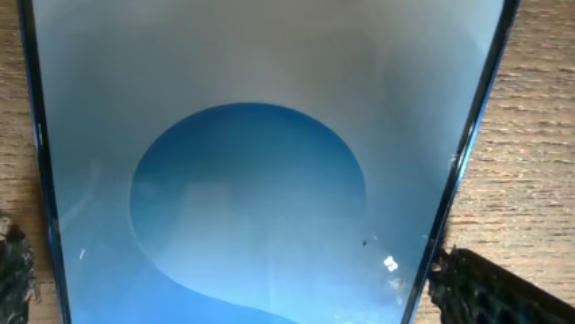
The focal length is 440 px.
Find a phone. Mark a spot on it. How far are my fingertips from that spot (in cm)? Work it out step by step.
Where the fingertips would meet: pixel (238, 268), depth ≈ 9.5 cm
Phone: pixel (264, 53), depth ≈ 7.0 cm
Forward = object depth - fingertip depth = 7.0 - 9.5 = -2.5 cm
Right of the fingertips ≈ 0.4 cm
Down from the fingertips ≈ -4.3 cm
Straight-line distance = √(forward² + right² + down²) = √((-2.5)² + 0.4² + (-4.3)²) = 5.0 cm
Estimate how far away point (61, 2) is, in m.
0.07
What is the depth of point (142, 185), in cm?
7.9
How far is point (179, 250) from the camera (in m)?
0.09
